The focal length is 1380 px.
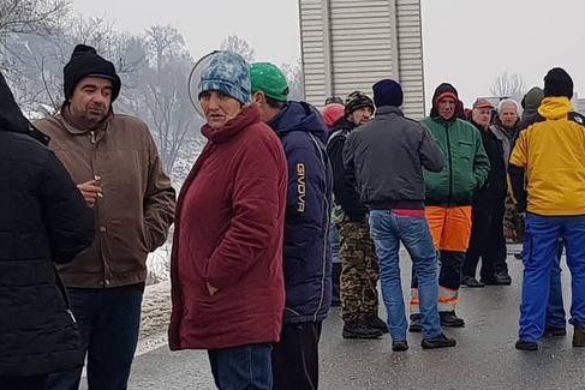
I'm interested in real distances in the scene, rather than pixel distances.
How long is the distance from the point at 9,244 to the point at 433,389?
15.0ft

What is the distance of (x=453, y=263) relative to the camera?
39.1ft

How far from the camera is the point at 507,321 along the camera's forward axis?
476 inches

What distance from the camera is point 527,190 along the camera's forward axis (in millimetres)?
10688

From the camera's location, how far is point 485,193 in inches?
579

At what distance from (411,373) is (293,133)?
382 centimetres

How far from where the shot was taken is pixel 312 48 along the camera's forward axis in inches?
855

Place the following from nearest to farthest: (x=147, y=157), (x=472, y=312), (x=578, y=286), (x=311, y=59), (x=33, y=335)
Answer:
(x=33, y=335) < (x=147, y=157) < (x=578, y=286) < (x=472, y=312) < (x=311, y=59)

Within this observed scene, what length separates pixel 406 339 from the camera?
35.2ft

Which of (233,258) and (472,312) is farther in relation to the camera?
(472,312)

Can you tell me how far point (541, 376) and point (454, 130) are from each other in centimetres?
337

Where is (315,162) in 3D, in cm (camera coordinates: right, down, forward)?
(10, -14, 604)

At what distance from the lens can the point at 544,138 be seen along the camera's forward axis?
1045 cm

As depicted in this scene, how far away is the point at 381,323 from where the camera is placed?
11.7 metres

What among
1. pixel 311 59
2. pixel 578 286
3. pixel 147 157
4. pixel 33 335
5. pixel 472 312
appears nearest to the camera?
pixel 33 335

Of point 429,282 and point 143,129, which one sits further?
point 429,282

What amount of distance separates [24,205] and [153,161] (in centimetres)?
169

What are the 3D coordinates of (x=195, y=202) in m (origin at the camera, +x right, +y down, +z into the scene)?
(-0.37, 0.03, 5.42)

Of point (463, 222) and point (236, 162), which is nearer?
point (236, 162)

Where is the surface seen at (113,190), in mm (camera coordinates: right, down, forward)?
(-780, -17, 6222)

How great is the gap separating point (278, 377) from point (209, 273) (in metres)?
0.84

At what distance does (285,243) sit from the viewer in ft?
19.5

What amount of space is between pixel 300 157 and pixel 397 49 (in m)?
16.0
